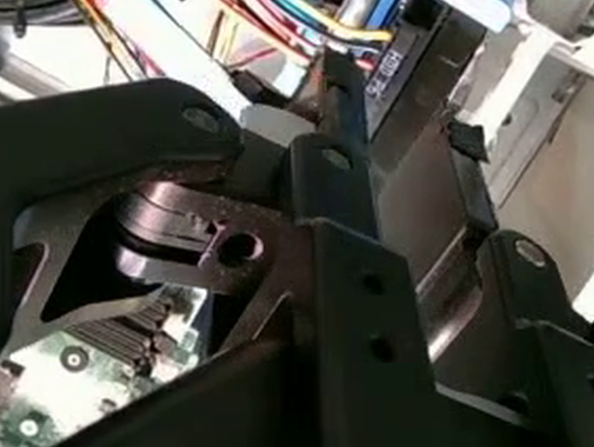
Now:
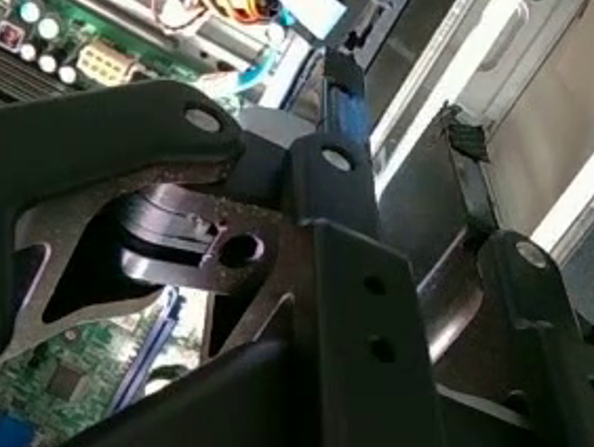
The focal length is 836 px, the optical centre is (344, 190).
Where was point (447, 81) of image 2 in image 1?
hidden
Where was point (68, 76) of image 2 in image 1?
hidden
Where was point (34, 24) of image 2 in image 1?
out of view
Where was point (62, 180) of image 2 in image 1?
on the gripper
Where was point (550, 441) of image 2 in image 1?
on the gripper
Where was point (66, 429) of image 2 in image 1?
out of view
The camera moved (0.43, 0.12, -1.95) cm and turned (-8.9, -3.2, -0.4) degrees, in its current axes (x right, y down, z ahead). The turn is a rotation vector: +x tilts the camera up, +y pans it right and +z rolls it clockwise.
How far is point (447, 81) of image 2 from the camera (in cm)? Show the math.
In image 1: hidden, so can't triangulate
Estimated depth: about 21.7 cm
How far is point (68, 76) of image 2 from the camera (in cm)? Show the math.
In image 1: hidden, so can't triangulate
Estimated depth: about 35.1 cm
